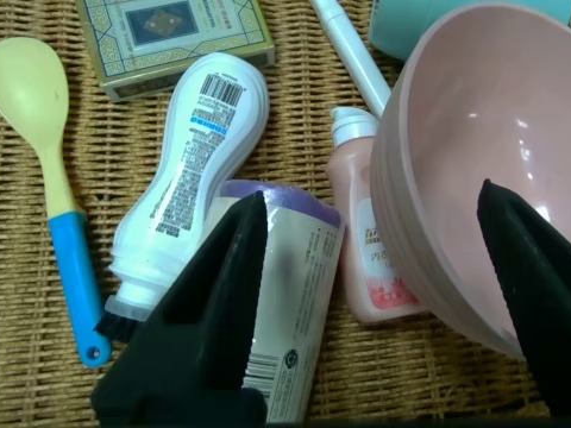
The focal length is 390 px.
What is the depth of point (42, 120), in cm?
20.5
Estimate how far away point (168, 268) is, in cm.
17.1
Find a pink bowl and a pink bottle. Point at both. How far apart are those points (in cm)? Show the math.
Pink bowl: pixel (516, 112), depth ≈ 19.6 cm
Pink bottle: pixel (381, 301), depth ≈ 18.6 cm
Offset across the image ≈ 11.8 cm
Depth offset = 19.6 - 18.6 = 1.0 cm
Straight-line distance = sqrt(offset across the image^2 + depth offset^2) = sqrt(11.8^2 + 1.0^2) = 11.8 cm
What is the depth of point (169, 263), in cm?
17.2
